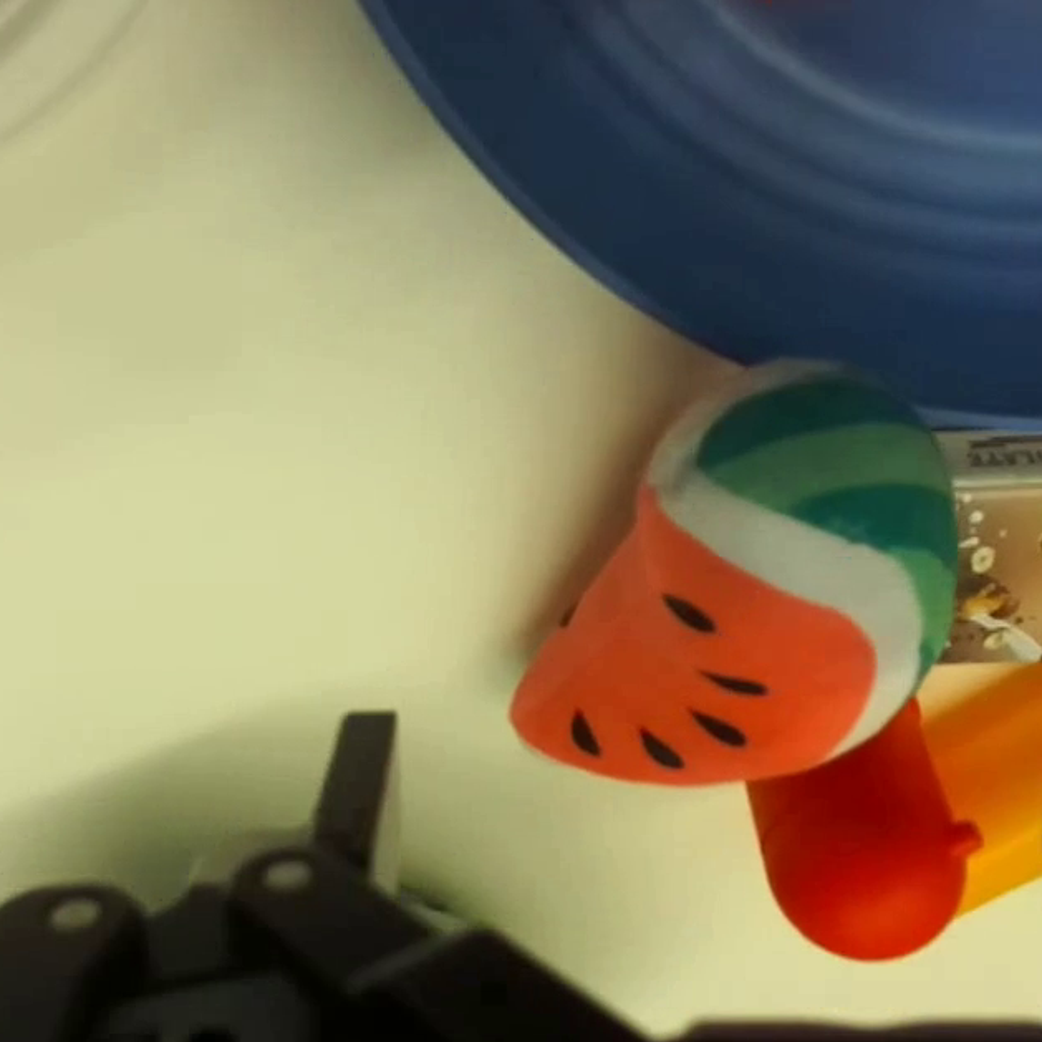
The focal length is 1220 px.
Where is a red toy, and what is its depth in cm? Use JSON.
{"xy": [870, 870], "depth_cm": 24.8}
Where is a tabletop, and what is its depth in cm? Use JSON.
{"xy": [82, 545], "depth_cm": 25.1}
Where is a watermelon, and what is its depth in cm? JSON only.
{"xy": [744, 597], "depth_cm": 17.3}
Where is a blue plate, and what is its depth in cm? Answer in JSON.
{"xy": [911, 280], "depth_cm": 19.7}
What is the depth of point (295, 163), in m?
0.198
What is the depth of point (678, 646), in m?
0.188
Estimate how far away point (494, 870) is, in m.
0.331
